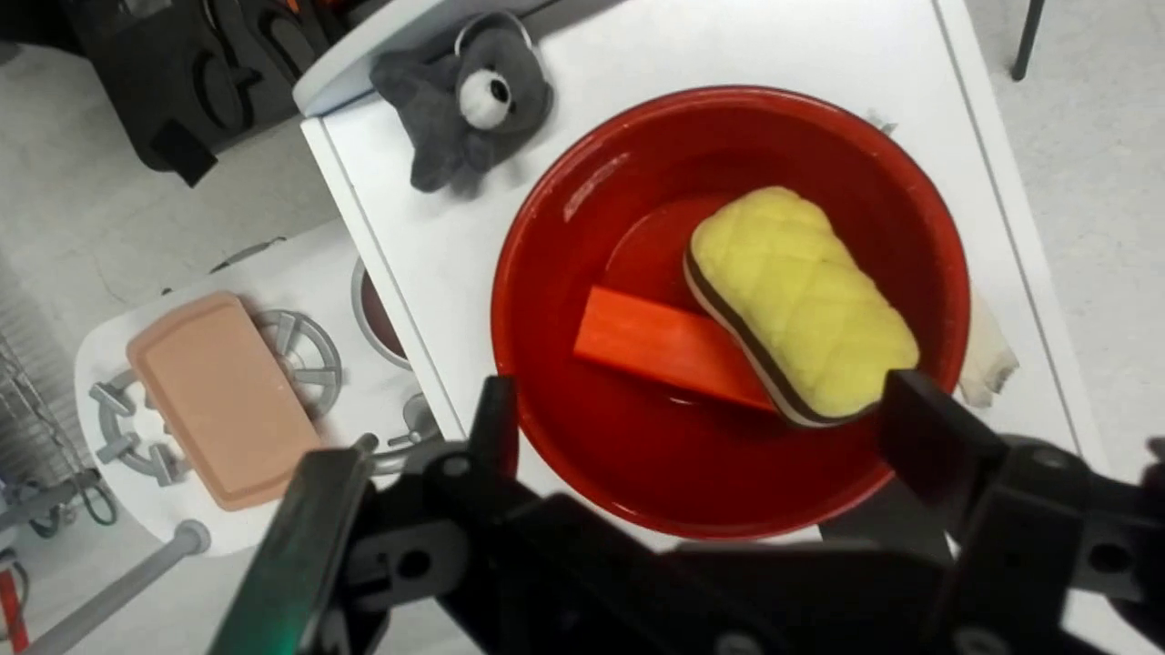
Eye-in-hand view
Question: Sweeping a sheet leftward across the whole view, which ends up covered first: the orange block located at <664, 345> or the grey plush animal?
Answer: The orange block.

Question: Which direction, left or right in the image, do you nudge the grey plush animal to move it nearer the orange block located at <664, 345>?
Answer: Right.

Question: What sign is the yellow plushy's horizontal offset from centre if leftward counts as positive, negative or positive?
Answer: Negative.

